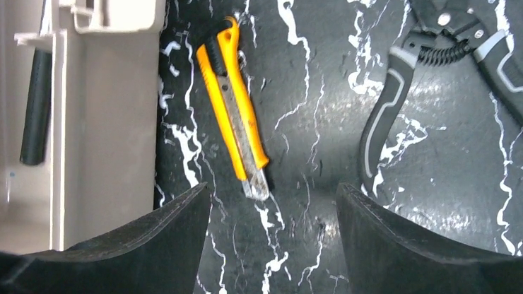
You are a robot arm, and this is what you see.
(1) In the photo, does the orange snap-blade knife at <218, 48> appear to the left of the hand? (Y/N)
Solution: Y
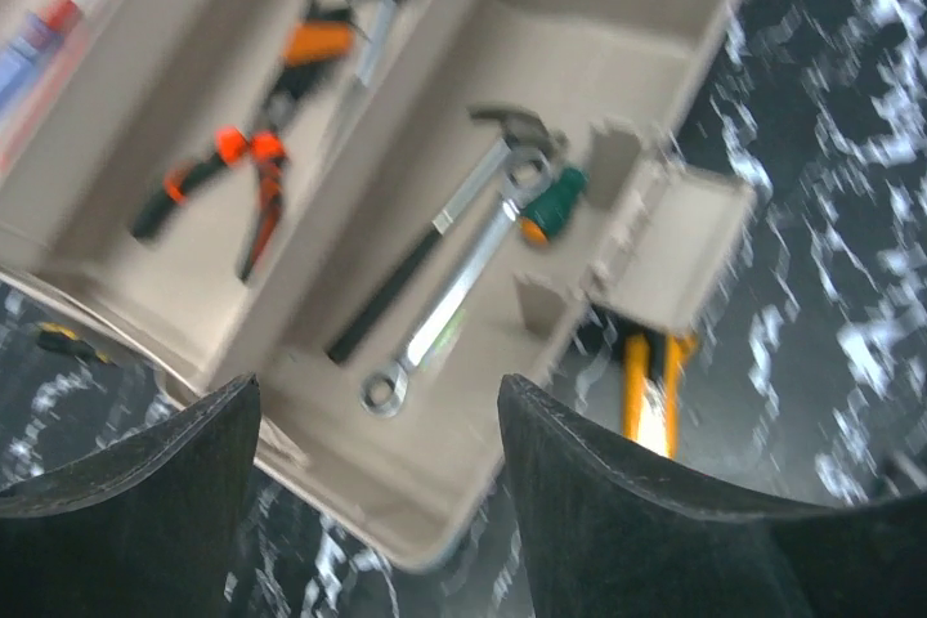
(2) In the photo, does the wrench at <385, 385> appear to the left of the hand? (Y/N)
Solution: N
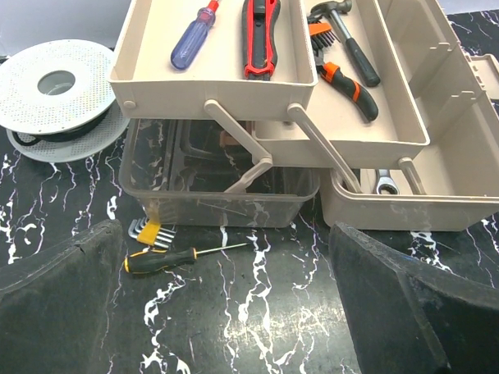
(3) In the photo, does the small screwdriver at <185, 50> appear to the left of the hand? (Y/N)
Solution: Y
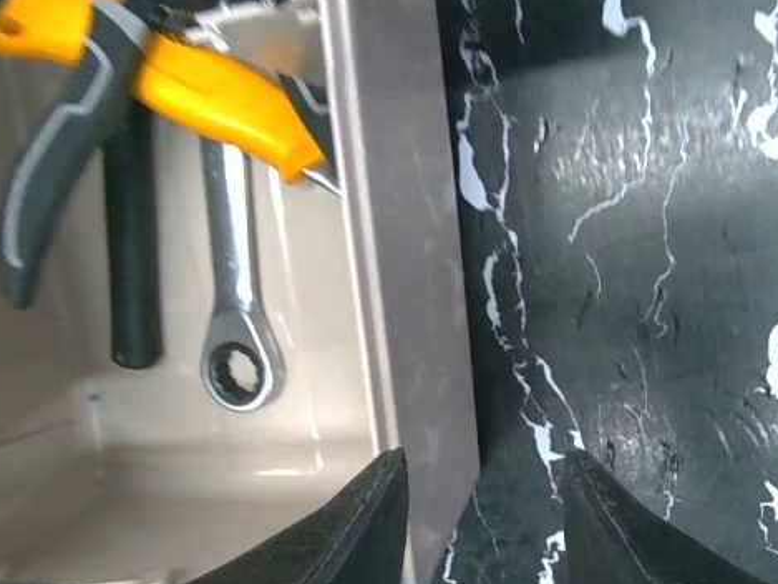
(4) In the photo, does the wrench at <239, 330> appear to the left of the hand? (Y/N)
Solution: Y
